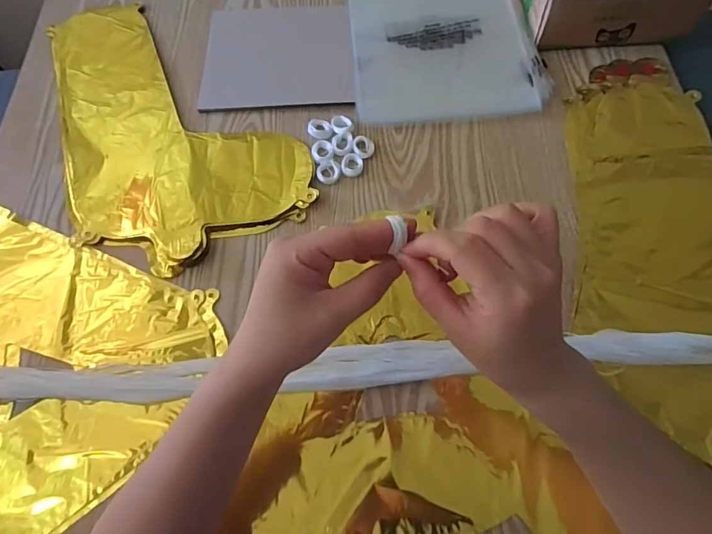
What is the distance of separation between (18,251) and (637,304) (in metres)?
0.608

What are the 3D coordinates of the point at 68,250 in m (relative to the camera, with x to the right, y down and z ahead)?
(-0.298, -0.018, 0.489)

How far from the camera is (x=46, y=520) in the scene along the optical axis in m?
0.398

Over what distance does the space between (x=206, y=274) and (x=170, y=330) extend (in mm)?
62

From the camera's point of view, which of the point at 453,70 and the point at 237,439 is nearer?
the point at 237,439

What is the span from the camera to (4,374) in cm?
44.4

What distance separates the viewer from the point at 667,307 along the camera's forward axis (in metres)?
0.435

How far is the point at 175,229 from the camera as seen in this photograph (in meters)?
0.482

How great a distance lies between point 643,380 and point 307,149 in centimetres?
38.9

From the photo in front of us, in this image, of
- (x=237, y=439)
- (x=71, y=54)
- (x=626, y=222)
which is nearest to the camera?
(x=237, y=439)

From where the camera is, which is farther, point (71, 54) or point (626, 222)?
point (71, 54)

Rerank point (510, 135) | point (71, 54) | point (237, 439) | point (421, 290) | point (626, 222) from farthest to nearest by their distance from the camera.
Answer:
point (71, 54), point (510, 135), point (626, 222), point (237, 439), point (421, 290)

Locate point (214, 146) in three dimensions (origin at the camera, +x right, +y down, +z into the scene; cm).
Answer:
(-16.0, -13.8, 52.6)

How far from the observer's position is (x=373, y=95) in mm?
540

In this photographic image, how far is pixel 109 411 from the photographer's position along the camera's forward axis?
0.425 m

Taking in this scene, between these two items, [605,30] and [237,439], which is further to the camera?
[605,30]

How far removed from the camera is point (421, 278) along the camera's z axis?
0.262 metres

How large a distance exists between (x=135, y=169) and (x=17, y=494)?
0.321 metres

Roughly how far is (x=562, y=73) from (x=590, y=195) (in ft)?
0.547

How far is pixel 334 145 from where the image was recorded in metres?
0.517

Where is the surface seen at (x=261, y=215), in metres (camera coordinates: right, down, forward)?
(-0.099, -0.055, 0.492)

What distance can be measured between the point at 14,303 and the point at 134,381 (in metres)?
0.156

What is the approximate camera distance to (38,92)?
57.3 centimetres
